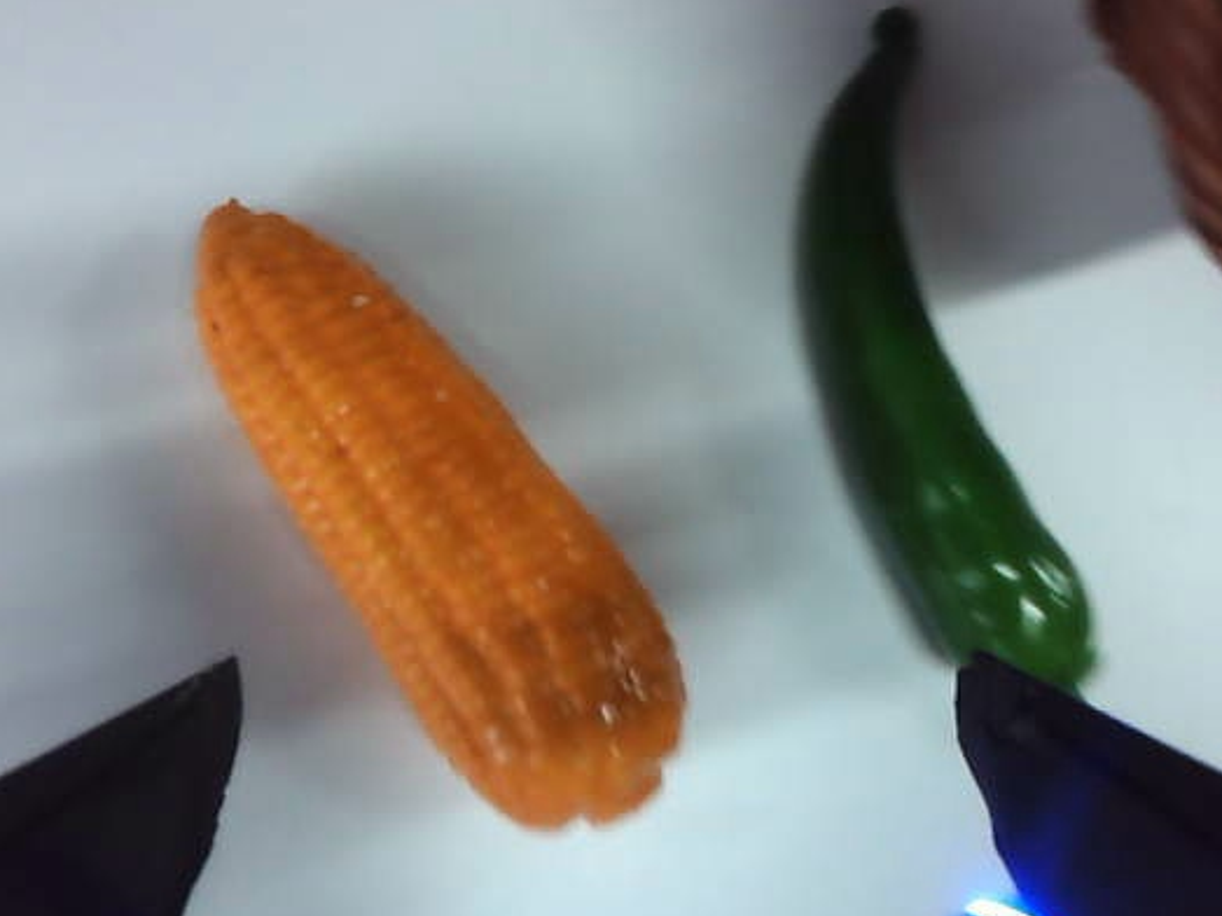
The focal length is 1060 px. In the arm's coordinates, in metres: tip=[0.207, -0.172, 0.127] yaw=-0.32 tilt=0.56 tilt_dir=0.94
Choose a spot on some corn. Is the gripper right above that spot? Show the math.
Corn: at (522, 639)
Spot straight below the gripper: (553, 684)
Error right in the image ≈ -0.005 m
Error up in the image ≈ 0.008 m
Image right, in the arm's axes = (cos(yaw), sin(yaw)) = (cos(-0.32), sin(-0.32)) = (0.949, -0.315)
Image up, in the arm's axes = (-sin(yaw), cos(yaw)) = (0.315, 0.949)
Move = error right × image right + error up × image up = -0.005 × (0.949, -0.315) + 0.008 × (0.315, 0.949) = (-0.002, 0.009) m
Goal = tip + move = (0.207, -0.172) + (-0.002, 0.009) = (0.205, -0.163) m
Distance to move = √((-0.002)² + 0.009²) = 0.009 m
Lined up (within 0.02 m)? 0.009 < 0.02, so yes
